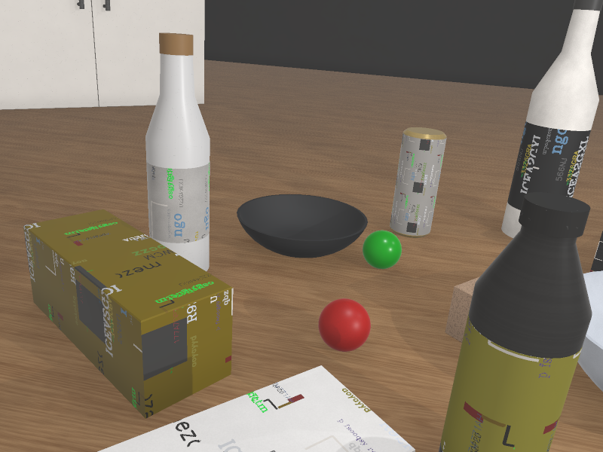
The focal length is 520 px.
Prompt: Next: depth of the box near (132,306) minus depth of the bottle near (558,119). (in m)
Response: -0.295

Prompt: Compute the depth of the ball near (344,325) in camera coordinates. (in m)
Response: 0.405

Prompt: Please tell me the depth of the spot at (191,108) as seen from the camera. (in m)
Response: 0.478

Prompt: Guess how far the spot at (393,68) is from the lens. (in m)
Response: 2.783

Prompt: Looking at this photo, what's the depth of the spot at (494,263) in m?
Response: 0.275

